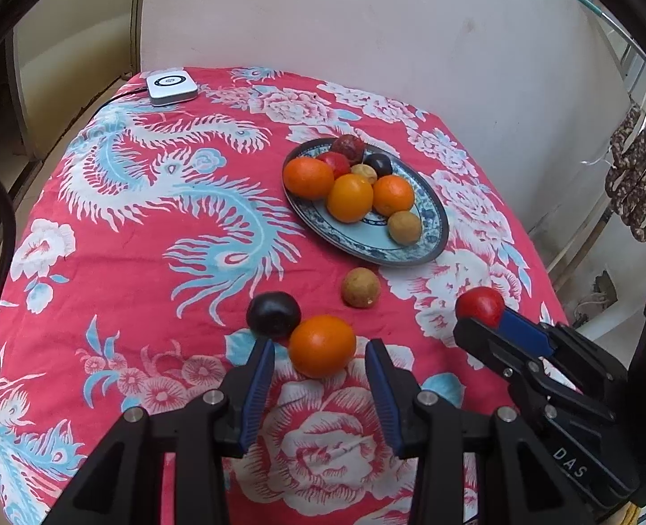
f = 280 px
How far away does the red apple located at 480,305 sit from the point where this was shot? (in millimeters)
approx. 128 mm

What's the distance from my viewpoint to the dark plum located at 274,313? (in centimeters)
approx. 12.9 cm

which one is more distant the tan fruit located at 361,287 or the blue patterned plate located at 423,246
the blue patterned plate

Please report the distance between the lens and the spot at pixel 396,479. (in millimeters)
approx. 110 mm

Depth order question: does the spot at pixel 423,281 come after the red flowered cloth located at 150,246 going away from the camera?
yes

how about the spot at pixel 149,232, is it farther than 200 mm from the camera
no

